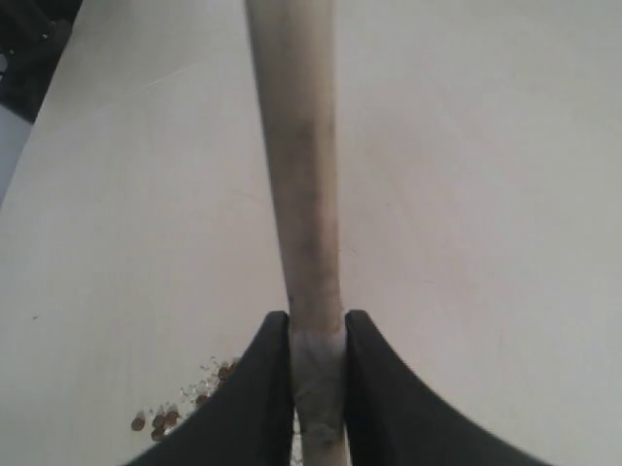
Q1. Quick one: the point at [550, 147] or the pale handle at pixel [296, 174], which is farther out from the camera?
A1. the point at [550, 147]

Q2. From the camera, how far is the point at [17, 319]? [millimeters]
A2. about 418 mm

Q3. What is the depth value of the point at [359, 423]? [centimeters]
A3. about 9.2 cm

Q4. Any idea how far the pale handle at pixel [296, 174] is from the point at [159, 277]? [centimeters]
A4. about 34.0 cm

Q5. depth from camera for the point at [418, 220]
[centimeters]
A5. about 33.6 cm

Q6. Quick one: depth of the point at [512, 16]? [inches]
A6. about 17.9 in

